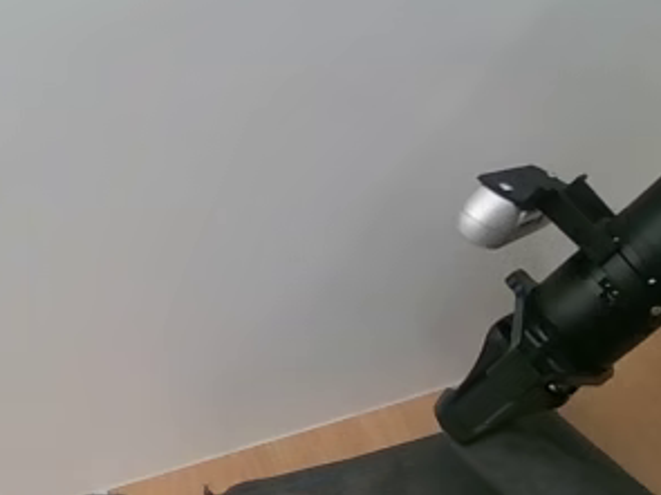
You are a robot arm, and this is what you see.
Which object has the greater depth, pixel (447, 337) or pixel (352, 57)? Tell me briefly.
Comparing pixel (352, 57) and pixel (447, 337), the more distant object is pixel (447, 337).
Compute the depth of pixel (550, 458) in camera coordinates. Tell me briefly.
Pixel (550, 458) has a depth from the camera of 50.3 centimeters.
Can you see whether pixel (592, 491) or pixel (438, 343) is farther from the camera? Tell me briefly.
Between pixel (592, 491) and pixel (438, 343), the greater distance from the camera belongs to pixel (438, 343).
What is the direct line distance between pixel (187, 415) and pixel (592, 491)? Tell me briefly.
Straight-line distance, pixel (187, 415) to pixel (592, 491): 28.3 centimeters.
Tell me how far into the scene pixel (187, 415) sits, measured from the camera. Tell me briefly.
The distance from the camera to pixel (187, 415) is 61.7 centimeters.
